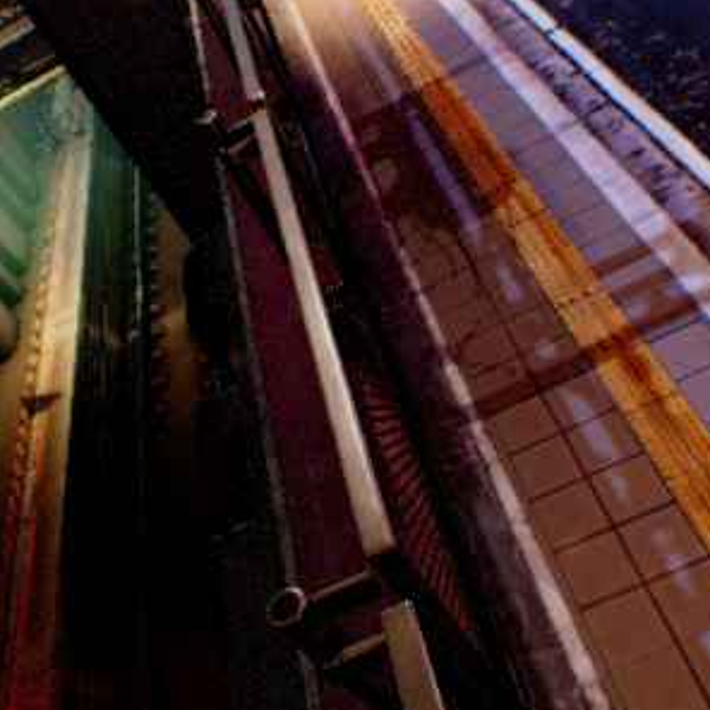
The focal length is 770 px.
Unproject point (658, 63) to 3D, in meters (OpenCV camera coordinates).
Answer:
(2.58, -2.42, 6.73)

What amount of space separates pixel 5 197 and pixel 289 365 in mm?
23110

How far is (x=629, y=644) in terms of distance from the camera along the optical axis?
336 centimetres

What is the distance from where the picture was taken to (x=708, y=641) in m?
3.23

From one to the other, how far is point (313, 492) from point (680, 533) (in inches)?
71.3

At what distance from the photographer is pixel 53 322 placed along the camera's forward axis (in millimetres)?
20685

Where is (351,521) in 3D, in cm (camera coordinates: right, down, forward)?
(-1, 73, 322)

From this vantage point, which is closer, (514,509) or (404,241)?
(514,509)

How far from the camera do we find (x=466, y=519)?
413cm

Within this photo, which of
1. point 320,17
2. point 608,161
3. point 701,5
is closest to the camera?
point 608,161

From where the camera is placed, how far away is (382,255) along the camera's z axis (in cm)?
612

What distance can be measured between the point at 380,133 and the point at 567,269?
116 inches

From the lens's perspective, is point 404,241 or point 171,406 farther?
point 171,406

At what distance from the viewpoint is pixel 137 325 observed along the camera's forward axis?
21.2m

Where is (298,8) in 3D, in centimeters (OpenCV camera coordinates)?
(-70, -436, 1045)

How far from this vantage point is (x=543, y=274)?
5.25 meters

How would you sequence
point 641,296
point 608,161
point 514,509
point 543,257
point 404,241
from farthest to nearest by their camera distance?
point 404,241
point 608,161
point 543,257
point 641,296
point 514,509

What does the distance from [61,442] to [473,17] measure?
1280 centimetres

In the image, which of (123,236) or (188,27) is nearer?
(188,27)

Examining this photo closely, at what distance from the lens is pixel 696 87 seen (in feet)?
20.7

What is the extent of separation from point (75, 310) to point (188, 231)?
6459 millimetres

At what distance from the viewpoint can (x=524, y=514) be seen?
13.3ft

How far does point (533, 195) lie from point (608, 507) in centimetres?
280
